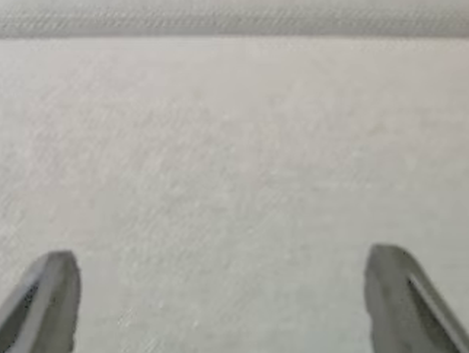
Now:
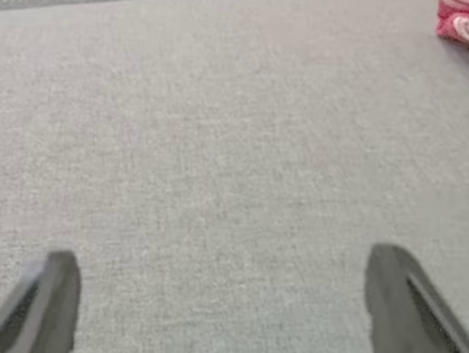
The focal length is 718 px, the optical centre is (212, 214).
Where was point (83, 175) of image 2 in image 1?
[197, 232]
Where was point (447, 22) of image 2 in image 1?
out of view
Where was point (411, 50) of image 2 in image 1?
out of view
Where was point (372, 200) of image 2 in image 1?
out of view
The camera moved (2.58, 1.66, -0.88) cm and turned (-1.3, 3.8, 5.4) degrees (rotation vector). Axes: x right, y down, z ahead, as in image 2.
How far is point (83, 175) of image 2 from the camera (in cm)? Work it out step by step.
Match in image 1: (197, 232)
Lens distortion: small
With the camera's turn undone = (197, 232) rotated by (1.3, -3.8, -5.4) degrees = (150, 219)
Parallax in x = 150 - 83 = 67 px
Pixels from centre = 150 - 212 = -62 px
Depth = (focal length × move right - pixels from centre × move ahead) / parallax = (718 × 2.58 - (-62) × (-0.88)) / 67 = (1852.44 - 54.56) / 67 = 1797.88 / 67 = 26.8 cm
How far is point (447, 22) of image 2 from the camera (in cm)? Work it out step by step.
Match in image 1: out of view, so can't triangulate
Estimated depth ≈ 35.9 cm
